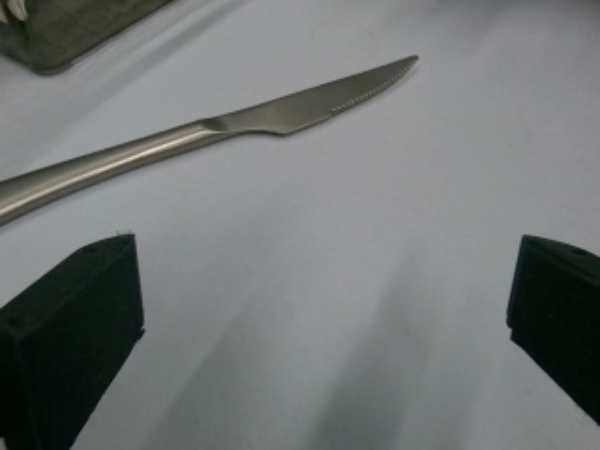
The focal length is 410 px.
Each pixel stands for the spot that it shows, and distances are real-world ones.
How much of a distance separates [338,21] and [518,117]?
117 mm

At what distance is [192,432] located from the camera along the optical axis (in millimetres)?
110

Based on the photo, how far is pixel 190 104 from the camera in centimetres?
18.7

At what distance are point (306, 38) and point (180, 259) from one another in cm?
15.6

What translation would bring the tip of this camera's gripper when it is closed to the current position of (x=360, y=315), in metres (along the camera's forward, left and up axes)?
(0.024, -0.013, -0.024)

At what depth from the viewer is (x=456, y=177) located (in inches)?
7.10

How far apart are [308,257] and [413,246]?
0.041 meters

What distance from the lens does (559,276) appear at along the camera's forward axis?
77mm

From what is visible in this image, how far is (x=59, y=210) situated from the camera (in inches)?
5.71

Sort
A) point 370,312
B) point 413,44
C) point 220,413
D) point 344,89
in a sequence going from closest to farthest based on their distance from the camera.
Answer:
point 220,413
point 370,312
point 344,89
point 413,44

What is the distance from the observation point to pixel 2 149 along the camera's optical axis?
0.158 meters

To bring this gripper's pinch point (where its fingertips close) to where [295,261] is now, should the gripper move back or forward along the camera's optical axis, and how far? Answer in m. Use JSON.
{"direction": "forward", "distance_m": 0.033}

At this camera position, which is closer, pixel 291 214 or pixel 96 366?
pixel 96 366

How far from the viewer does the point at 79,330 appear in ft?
0.226

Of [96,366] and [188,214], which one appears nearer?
[96,366]

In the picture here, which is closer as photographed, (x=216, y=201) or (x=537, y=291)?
(x=537, y=291)

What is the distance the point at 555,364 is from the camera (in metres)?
0.079

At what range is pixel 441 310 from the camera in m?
0.142

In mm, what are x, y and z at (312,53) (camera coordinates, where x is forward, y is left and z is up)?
(222, -6, 94)

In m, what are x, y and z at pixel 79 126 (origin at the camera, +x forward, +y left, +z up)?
(0.170, 0.095, 0.042)

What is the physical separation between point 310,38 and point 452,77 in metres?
0.082

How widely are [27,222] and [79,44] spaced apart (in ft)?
0.325

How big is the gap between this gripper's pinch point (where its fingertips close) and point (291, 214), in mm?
47

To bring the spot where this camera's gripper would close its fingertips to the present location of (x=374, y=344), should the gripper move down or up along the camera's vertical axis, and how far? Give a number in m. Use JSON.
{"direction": "down", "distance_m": 0.032}

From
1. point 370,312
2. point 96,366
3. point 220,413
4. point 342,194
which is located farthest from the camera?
point 342,194

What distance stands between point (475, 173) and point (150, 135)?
142 mm

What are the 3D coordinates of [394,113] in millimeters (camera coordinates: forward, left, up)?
(201, -46, 55)
